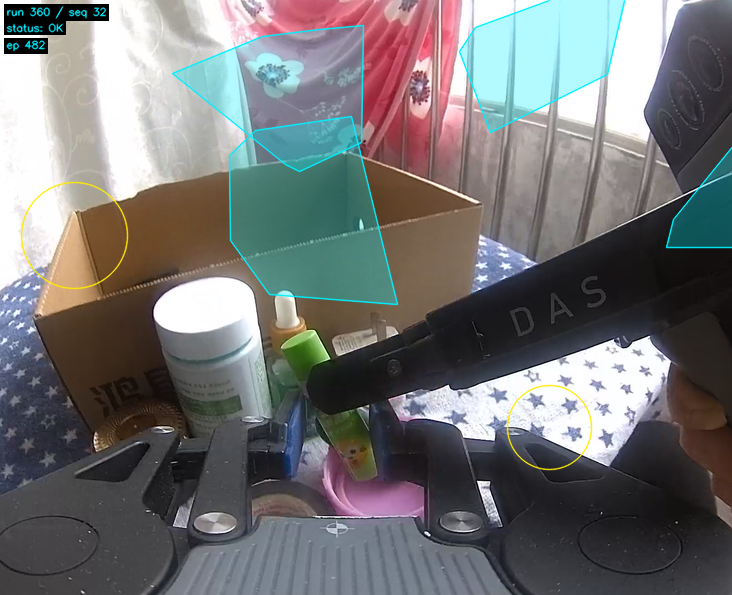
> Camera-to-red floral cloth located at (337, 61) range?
It's about 1268 mm away.
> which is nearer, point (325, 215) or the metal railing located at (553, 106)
The nearer one is point (325, 215).
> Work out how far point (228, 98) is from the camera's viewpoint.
1054 mm or so.
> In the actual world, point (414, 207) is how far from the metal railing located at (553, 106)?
They're about 879 mm apart.
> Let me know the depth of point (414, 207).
Point (414, 207) sits about 309 mm away.
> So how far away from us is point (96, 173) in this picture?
Looks like 791 mm.
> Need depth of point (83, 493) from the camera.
Roughly 57 mm.
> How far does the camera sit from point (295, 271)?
Somewhere near 218 mm.
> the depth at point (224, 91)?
1036 mm from the camera.
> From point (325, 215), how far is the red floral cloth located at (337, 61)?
Straight line: 1091 mm.
